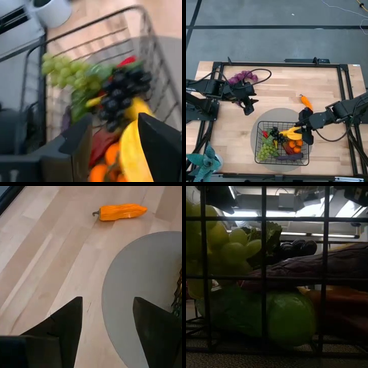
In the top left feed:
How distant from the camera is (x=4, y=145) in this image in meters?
0.70

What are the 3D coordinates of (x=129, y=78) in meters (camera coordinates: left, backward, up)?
(-0.060, -0.249, 0.020)

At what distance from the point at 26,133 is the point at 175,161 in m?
0.32

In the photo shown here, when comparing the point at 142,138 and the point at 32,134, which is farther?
the point at 32,134

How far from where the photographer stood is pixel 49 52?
0.50 meters

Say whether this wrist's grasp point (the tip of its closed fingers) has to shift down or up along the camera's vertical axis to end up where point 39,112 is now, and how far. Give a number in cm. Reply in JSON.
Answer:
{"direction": "down", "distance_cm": 3.4}

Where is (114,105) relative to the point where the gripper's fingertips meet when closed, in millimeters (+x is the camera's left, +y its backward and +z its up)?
(-15, -129, -3)

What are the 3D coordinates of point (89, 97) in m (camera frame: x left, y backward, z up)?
(0.002, -0.287, -0.012)

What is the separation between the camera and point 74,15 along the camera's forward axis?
514 mm

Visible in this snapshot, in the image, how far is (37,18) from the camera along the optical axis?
522 mm

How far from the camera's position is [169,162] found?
0.210 ft

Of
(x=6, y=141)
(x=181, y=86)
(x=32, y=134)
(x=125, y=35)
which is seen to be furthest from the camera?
(x=6, y=141)

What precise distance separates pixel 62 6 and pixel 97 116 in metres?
0.38

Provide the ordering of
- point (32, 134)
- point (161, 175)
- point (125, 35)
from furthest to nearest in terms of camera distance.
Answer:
point (125, 35)
point (32, 134)
point (161, 175)

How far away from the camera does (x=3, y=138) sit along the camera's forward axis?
71.2 centimetres

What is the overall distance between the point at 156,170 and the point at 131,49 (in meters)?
0.33

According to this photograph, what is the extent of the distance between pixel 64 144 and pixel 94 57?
365mm

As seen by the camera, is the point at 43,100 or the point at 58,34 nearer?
the point at 43,100

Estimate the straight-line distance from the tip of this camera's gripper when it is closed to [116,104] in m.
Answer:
0.13

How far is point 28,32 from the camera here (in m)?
0.59

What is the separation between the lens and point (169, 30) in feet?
1.15

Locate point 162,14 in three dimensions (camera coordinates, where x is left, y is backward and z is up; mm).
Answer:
(-172, -374, 184)

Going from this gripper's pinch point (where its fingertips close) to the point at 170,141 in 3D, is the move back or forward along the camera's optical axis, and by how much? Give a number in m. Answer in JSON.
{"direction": "back", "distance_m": 0.045}

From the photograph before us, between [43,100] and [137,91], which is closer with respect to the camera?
[137,91]

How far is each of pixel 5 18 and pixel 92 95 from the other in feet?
1.83

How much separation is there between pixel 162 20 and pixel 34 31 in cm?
41.3
